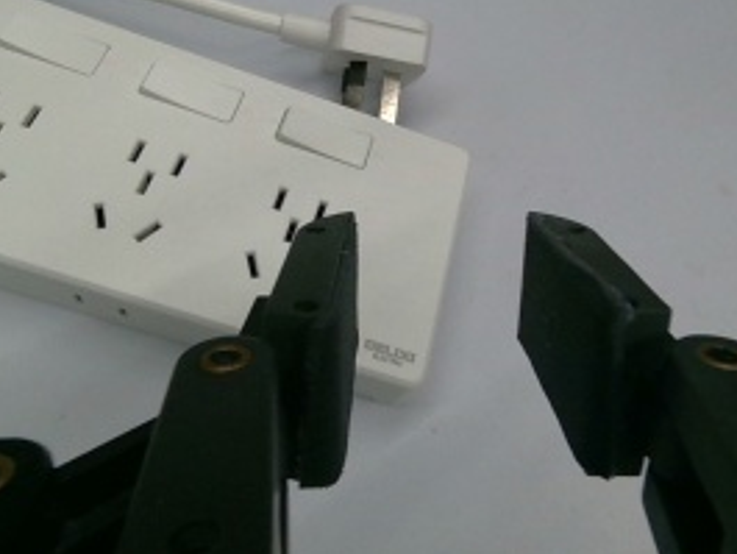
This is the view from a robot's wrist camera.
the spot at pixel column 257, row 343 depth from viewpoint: 0.08 meters
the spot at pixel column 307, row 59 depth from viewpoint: 0.24 meters
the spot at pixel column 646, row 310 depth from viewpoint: 0.08 meters
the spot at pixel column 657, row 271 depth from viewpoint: 0.23 meters
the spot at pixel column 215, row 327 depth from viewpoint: 0.17 meters
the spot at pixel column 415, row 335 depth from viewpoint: 0.18 meters
